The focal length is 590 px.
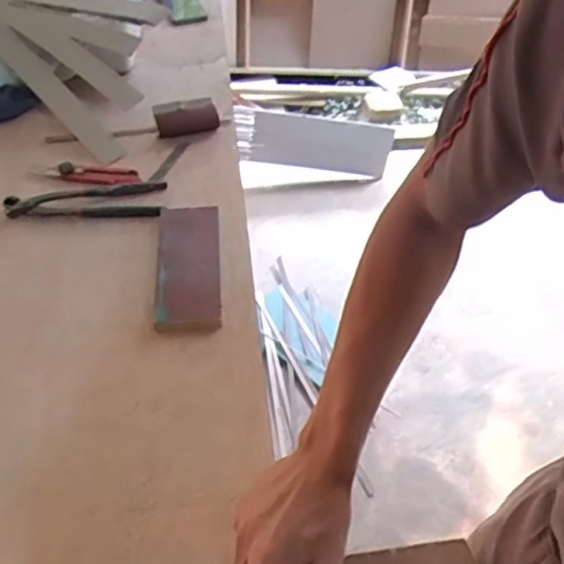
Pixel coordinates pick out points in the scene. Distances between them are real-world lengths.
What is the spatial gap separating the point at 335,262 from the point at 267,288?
10.30 inches

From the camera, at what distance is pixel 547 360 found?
5.781ft

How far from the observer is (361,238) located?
2.129 m

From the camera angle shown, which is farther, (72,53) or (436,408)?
(436,408)

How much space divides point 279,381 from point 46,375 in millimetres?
1091

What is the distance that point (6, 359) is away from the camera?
2.225ft

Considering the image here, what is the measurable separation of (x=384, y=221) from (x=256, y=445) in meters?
0.274

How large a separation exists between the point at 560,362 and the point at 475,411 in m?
0.325

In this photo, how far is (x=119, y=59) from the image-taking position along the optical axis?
109.7 cm

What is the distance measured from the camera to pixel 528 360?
5.792ft

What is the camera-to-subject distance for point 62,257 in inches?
29.97

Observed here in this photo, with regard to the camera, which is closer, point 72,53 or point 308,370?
point 72,53

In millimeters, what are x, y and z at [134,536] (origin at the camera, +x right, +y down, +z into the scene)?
(-134, 232, 535)

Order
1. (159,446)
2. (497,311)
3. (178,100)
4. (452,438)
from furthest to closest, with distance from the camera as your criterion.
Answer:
1. (497,311)
2. (452,438)
3. (178,100)
4. (159,446)

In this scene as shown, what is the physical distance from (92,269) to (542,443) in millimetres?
1343

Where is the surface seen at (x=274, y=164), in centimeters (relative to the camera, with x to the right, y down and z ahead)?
(-2.9, -46.5, 231.5)

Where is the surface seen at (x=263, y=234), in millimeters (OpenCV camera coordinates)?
(-66, -173, 2126)

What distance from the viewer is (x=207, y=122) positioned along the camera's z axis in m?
0.990

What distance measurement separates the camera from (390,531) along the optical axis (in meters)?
1.359

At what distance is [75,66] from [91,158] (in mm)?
251

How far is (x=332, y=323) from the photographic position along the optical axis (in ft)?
6.089

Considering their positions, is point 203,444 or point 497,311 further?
point 497,311

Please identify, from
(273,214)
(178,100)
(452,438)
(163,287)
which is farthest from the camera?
(273,214)
